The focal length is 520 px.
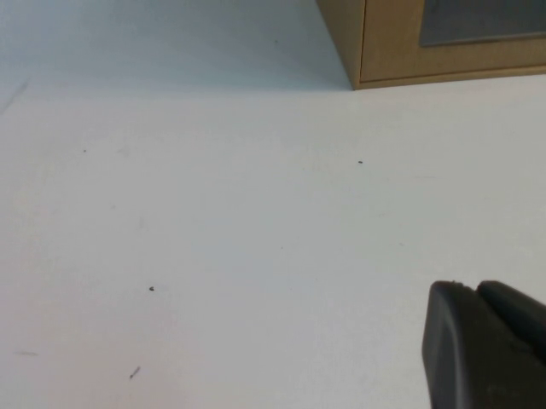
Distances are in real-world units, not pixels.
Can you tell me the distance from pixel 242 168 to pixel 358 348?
14.0cm

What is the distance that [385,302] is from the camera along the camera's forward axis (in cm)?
26.0

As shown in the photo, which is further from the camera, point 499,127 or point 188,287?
point 499,127

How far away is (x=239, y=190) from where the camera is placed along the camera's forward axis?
31.9 centimetres

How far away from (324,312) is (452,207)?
0.104m

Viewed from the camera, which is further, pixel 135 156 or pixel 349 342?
pixel 135 156

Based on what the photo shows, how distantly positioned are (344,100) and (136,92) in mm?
158

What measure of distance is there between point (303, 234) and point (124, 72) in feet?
0.738

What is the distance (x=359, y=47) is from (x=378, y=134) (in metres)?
0.064

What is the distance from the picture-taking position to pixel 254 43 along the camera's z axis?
1.466ft

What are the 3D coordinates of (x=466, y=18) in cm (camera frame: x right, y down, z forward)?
(13.6, -13.3, 35.8)

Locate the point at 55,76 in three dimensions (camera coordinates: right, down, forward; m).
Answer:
(-0.171, -0.109, 0.419)

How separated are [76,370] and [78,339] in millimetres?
16

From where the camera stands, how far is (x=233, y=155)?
34.1 cm

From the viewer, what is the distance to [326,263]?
0.278 m

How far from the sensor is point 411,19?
1.157 ft

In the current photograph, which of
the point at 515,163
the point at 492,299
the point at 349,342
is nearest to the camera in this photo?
the point at 492,299

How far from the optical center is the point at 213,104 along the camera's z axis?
0.384 meters

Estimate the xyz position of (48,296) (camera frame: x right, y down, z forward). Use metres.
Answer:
(-0.114, 0.044, 0.270)

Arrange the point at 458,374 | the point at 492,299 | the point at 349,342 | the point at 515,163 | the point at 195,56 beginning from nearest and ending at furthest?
the point at 458,374 → the point at 492,299 → the point at 349,342 → the point at 515,163 → the point at 195,56

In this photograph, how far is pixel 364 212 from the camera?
302 mm

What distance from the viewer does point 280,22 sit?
0.477m

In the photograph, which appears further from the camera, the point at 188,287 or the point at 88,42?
the point at 88,42
